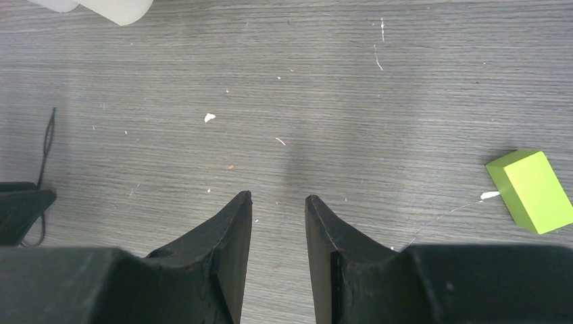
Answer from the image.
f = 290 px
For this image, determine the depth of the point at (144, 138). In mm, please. about 262 millimeters
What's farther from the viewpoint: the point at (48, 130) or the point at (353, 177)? the point at (48, 130)
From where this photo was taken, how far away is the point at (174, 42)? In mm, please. about 248 millimeters
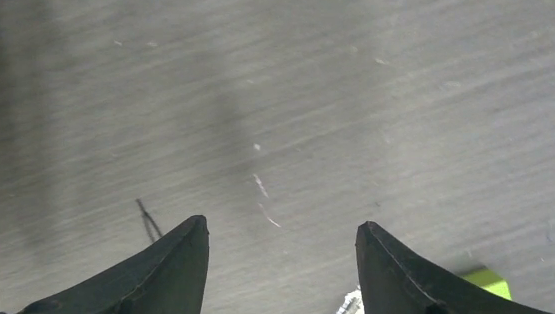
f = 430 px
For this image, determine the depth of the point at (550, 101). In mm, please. about 277 millimeters
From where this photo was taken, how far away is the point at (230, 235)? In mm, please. about 288 millimeters
